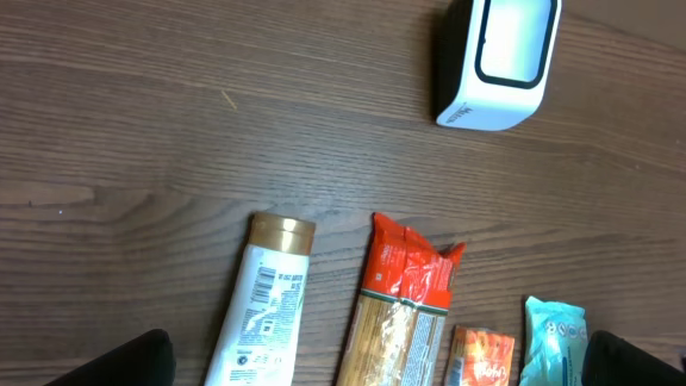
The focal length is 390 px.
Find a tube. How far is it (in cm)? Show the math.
Location: (248, 380)
Endpoints: (225, 318), (297, 336)
Apparent size = √((297 − 225)² + (336 − 318)²) = 74 px
True size ≈ 5.5 cm
Depth = focal length × true size / apparent size = 390 × 5.5 / 74 = 29.0 cm
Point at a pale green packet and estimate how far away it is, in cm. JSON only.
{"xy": [555, 322], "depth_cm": 40.8}
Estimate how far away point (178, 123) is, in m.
0.306
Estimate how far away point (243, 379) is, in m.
0.284
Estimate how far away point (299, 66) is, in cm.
34.3
